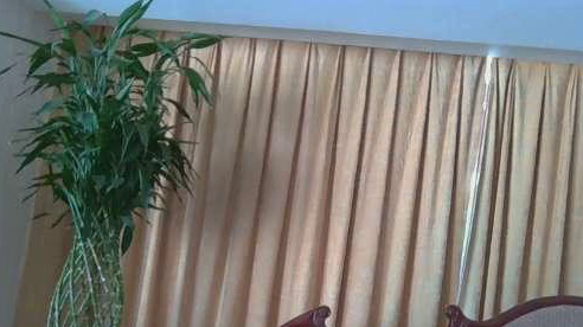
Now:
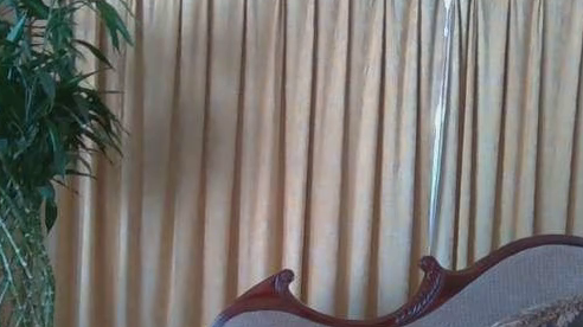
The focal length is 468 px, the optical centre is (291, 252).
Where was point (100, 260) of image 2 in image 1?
[159, 283]
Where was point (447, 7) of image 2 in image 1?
[486, 85]
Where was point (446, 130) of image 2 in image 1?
[479, 194]
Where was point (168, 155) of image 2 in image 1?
[228, 197]
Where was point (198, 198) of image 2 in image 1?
[250, 237]
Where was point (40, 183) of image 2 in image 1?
[123, 213]
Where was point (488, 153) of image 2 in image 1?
[519, 217]
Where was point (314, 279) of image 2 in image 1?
[348, 318]
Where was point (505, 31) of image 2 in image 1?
[540, 109]
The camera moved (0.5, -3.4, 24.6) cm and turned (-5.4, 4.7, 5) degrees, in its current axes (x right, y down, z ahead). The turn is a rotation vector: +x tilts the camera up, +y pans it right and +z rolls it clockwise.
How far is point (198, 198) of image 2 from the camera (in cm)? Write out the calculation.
In image 1: (250, 237)
Lens distortion: small
Without the rotation = (250, 237) rotated by (5.4, -4.7, -5) degrees = (207, 198)
Shift in x = 207 - 198 = 9 px, too small to triangulate
Depth by eye ≈ 234.8 cm
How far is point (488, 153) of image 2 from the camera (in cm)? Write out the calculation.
In image 1: (519, 217)
Lens distortion: small
Without the rotation = (519, 217) rotated by (5.4, -4.7, -5) degrees = (470, 156)
Shift in x = 470 - 488 = -18 px
Pixels from centre = 470 - 291 = 179 px
Depth = (focal length * move right - pixels from centre * move ahead) / shift = (468 * 0.5 - 179 * 24.6) / (-18) = (234 - 4403.4) / (-18) = -4169.4 / (-18) = 231.6 cm
